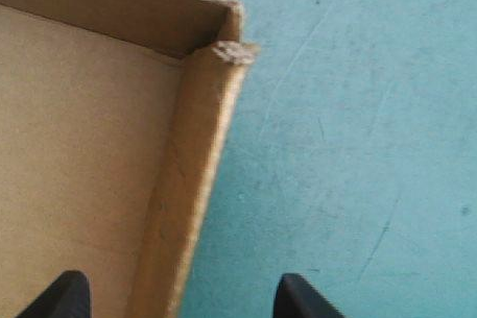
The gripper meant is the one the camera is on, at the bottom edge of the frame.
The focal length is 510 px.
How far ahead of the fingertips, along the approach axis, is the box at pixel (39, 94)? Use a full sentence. Ignoring sideways offset, the box at pixel (39, 94) is ahead of the fingertips along the approach axis by 4.6in.
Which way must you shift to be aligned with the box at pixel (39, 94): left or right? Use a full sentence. In this image, the box at pixel (39, 94) sits on the gripper's left.
